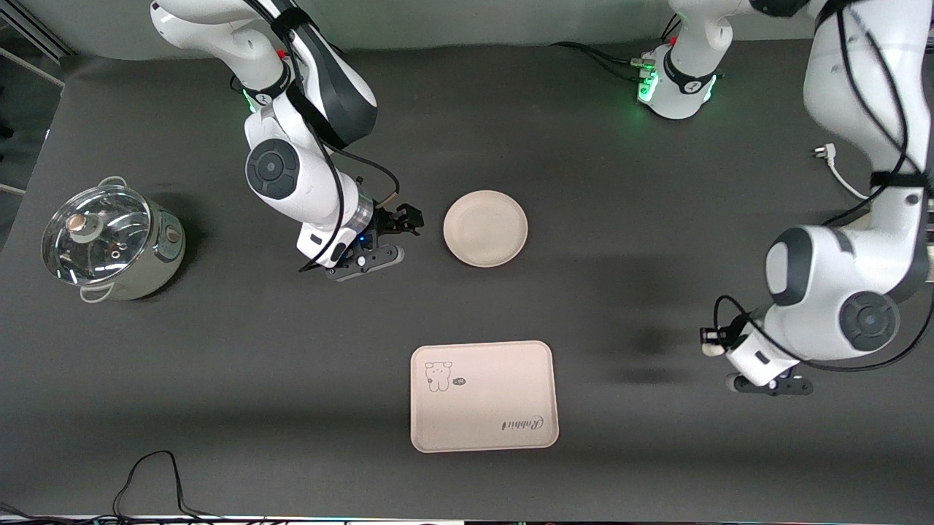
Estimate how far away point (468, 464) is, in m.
0.961
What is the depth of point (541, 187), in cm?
117.3
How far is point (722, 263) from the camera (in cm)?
108.2
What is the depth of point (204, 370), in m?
1.051
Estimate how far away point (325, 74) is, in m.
0.575
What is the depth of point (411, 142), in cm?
123.2
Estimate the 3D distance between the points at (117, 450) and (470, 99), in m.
1.144
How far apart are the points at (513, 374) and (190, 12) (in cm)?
82.5
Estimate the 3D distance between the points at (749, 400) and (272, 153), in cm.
100.1
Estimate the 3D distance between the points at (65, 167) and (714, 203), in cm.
166.7
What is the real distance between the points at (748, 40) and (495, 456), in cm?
127.5
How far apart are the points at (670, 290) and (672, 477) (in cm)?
38.6
